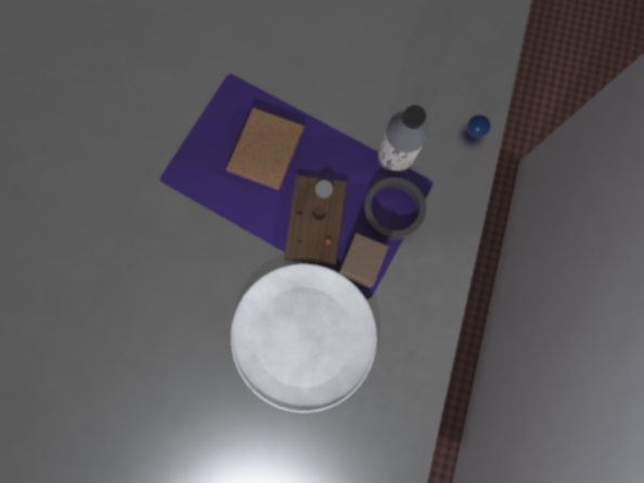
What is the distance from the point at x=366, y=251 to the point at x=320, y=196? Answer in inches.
Approx. 4.7 inches.

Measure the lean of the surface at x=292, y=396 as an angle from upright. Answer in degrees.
Approx. 70 deg.

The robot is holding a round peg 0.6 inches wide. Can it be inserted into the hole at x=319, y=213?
Yep.

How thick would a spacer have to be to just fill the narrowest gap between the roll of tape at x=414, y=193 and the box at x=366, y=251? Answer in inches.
Approx. 0.8 inches.

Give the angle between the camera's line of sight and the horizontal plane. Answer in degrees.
Approx. 79 deg.

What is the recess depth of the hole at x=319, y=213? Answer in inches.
Approx. 0.3 inches.

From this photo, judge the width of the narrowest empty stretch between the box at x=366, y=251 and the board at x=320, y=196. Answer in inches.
Approx. 0.4 inches.

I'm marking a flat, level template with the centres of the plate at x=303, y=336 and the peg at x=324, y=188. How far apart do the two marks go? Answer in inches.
Approx. 9.1 inches.

